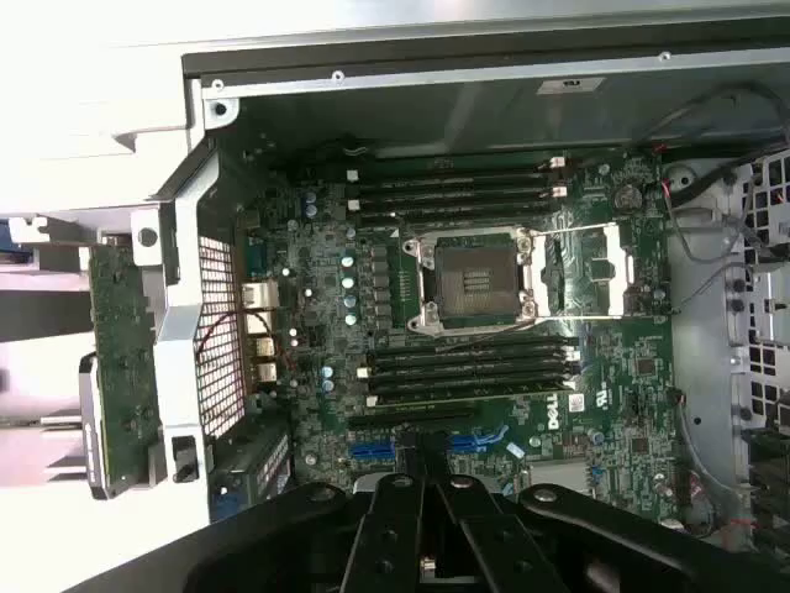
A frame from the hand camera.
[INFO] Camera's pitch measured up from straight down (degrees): 0 deg
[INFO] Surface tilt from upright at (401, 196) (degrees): 85 deg
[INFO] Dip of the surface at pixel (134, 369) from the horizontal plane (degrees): 88 deg
